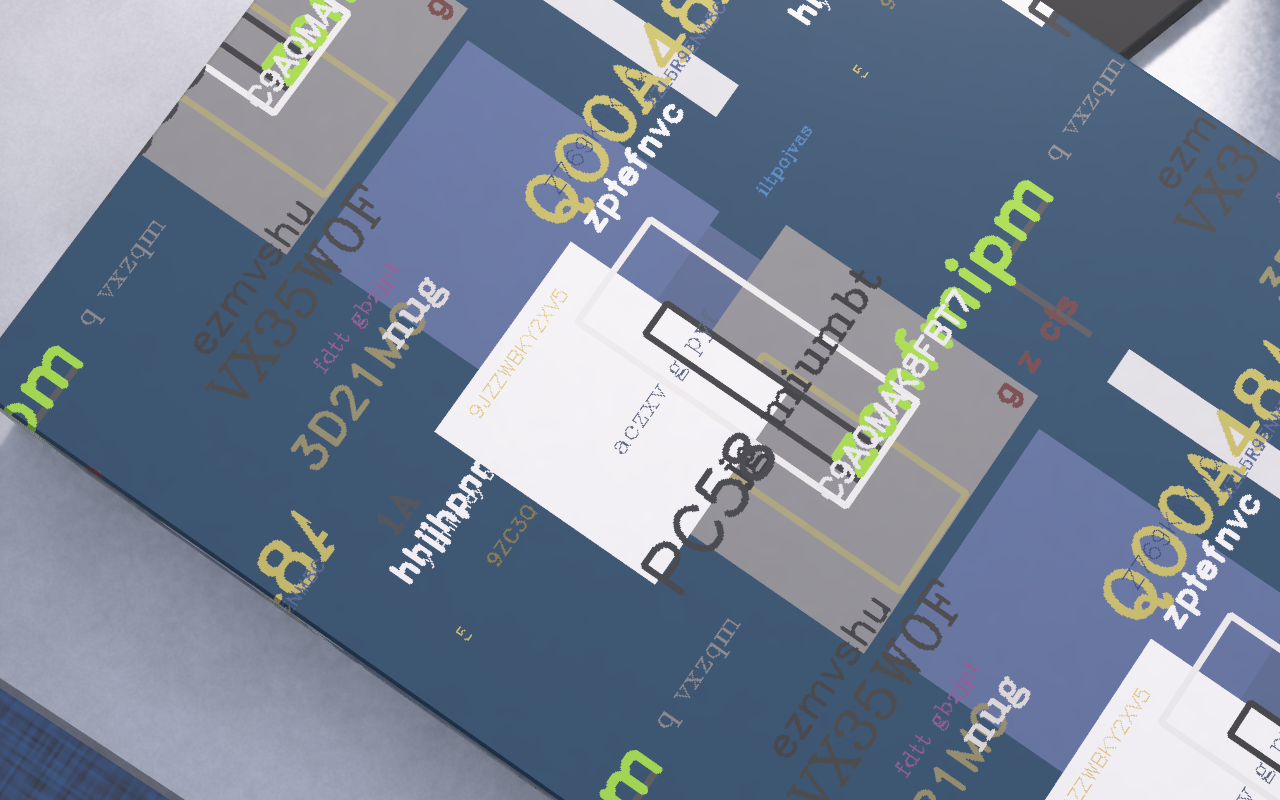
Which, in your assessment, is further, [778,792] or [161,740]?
[161,740]

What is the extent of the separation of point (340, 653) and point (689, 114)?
148 mm

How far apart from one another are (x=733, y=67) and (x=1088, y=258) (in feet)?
0.288

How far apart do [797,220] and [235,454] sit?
0.429ft

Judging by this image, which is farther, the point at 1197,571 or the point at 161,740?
the point at 161,740

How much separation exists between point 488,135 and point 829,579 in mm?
121

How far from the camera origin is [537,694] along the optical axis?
565 millimetres

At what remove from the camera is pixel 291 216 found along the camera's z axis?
1.905ft

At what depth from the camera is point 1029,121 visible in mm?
589

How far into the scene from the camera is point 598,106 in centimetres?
58.7

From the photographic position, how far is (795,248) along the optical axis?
583 mm

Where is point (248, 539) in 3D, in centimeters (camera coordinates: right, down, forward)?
(-8.3, 2.9, 56.9)

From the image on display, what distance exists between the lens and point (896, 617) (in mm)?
570

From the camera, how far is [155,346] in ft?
1.886

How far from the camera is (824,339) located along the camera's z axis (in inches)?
22.82

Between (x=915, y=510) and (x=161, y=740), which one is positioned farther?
(x=161, y=740)

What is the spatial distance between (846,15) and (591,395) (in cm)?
10.2

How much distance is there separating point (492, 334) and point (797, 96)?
8.5 centimetres

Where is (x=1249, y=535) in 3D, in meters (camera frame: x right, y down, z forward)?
(0.130, 0.029, 0.575)

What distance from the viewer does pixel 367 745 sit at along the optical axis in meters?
0.615

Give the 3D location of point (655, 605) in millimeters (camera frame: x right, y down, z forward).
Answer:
(3, 43, 569)
